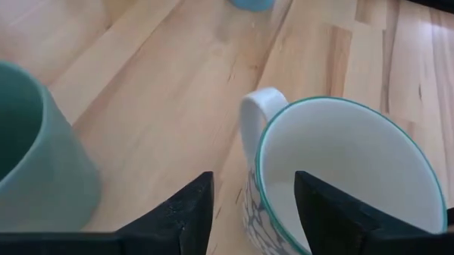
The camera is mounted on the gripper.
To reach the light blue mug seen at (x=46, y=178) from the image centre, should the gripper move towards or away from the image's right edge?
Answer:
away from
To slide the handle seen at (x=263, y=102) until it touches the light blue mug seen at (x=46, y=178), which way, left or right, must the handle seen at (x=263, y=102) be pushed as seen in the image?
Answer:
left
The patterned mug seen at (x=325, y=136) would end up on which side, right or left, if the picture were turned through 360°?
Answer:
right
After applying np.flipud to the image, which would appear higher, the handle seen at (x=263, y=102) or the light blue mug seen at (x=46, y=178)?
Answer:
the light blue mug
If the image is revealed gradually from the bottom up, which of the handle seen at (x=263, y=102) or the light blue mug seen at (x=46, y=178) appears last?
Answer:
the handle
